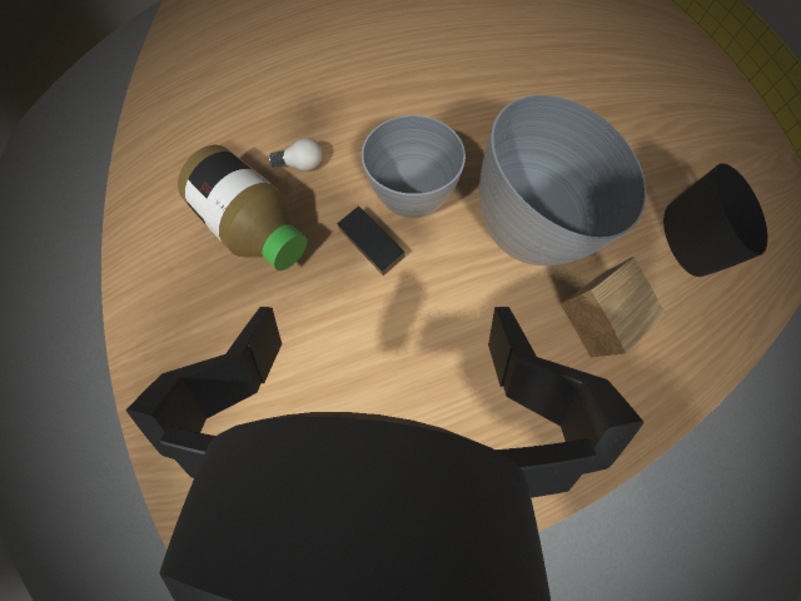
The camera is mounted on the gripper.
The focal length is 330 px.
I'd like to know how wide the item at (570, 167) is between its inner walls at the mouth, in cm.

10.4

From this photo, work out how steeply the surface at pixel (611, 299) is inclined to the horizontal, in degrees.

0

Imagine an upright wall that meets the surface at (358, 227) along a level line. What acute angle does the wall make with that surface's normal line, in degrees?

0

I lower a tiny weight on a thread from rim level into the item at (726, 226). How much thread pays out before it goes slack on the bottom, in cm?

7.4

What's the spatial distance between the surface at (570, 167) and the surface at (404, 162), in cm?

13.7

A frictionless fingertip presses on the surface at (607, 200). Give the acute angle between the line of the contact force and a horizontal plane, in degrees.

7

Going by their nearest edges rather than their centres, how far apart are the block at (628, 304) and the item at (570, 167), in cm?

1.8

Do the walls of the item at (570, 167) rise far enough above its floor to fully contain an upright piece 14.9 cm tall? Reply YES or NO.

NO

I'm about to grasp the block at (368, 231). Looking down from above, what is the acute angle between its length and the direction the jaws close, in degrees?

48

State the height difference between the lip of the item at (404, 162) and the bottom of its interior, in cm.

4.5

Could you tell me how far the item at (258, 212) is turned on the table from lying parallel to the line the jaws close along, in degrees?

40

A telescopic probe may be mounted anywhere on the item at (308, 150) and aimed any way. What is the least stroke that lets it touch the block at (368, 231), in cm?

5.6

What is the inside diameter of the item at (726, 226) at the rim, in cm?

8.4

